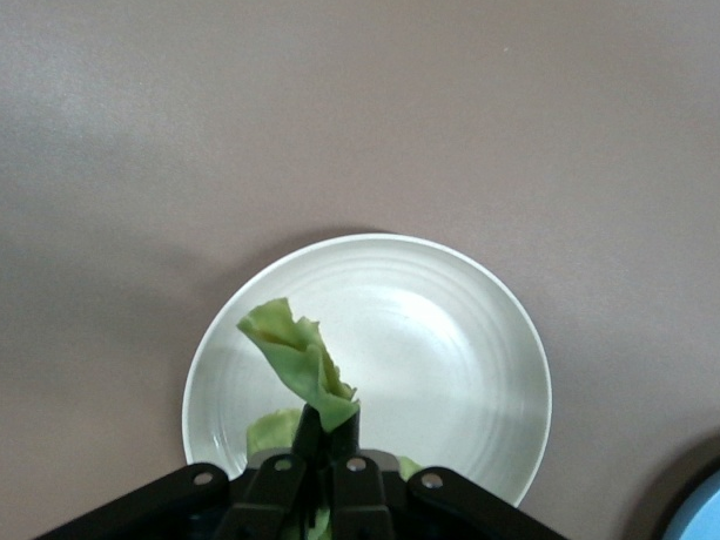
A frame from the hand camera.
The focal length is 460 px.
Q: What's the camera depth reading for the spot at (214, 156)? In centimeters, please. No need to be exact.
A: Looks like 24 cm.
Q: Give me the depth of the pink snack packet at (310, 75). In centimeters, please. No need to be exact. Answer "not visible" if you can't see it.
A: not visible
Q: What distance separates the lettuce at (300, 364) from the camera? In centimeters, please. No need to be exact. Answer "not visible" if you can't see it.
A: 14 cm or so.
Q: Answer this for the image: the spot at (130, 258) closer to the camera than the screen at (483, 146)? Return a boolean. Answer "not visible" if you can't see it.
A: not visible
